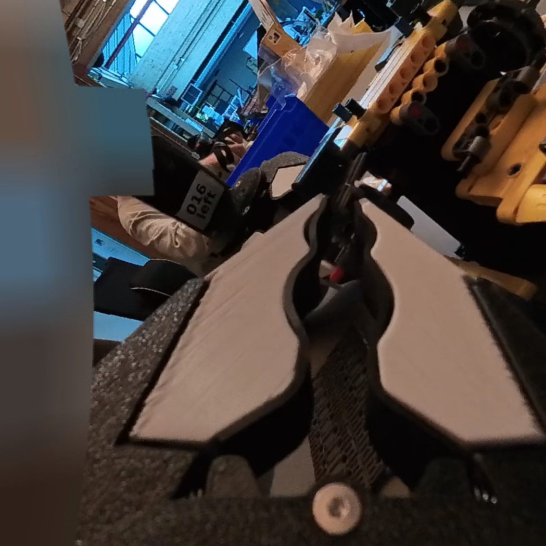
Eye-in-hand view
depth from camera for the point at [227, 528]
0.054 m.
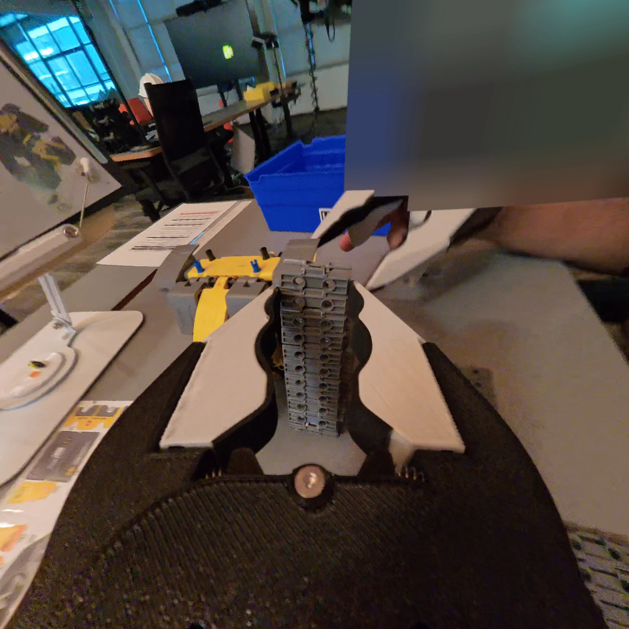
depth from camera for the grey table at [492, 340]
0.250 m.
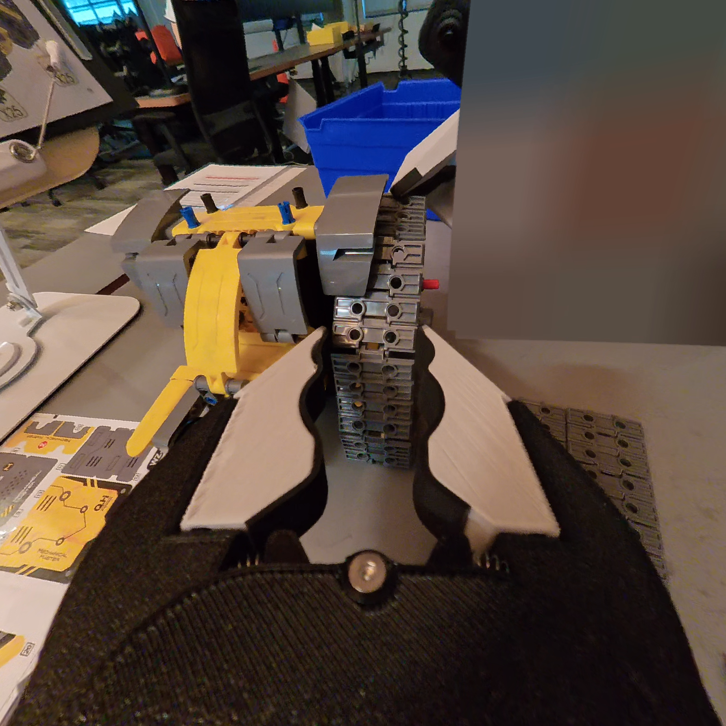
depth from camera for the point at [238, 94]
1.788 m.
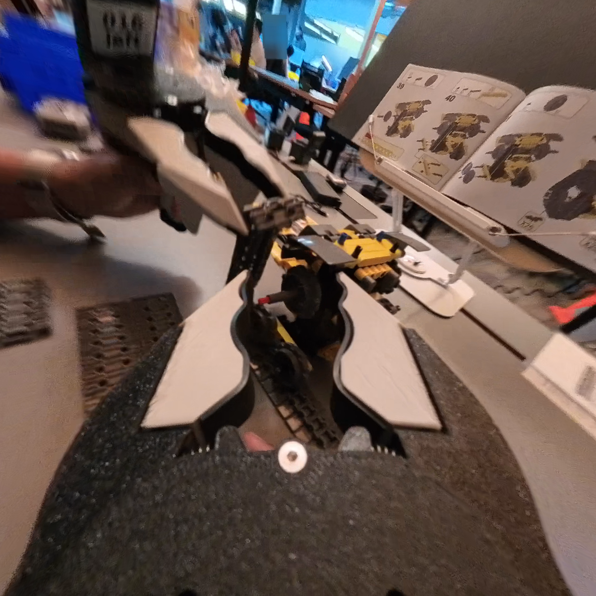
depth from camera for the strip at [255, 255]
0.168 m.
